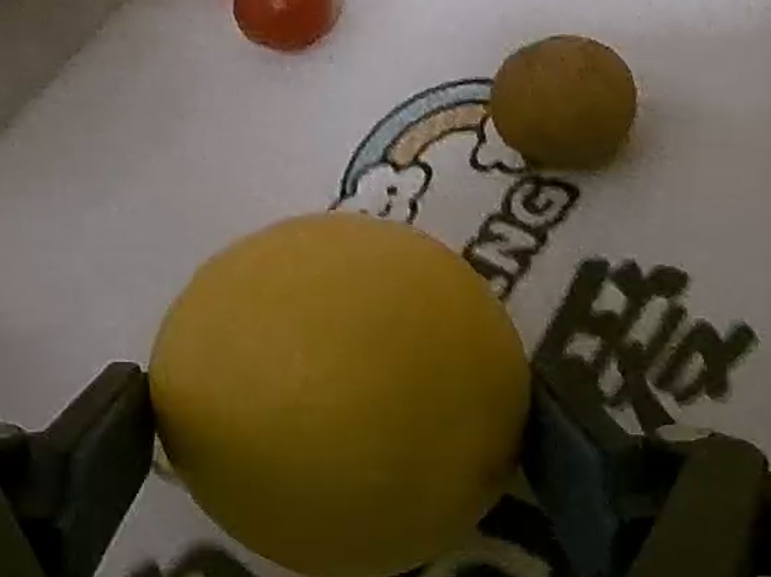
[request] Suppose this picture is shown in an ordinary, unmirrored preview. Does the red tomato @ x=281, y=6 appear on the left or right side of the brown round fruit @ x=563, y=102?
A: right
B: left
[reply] B: left
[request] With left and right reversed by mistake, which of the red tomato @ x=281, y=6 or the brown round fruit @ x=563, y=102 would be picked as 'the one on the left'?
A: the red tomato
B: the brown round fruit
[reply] B: the brown round fruit
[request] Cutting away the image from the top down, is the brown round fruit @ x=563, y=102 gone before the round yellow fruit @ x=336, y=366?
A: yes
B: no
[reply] A: yes
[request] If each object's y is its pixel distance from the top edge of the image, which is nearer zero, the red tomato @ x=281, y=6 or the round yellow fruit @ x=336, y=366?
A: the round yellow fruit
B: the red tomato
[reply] B: the red tomato
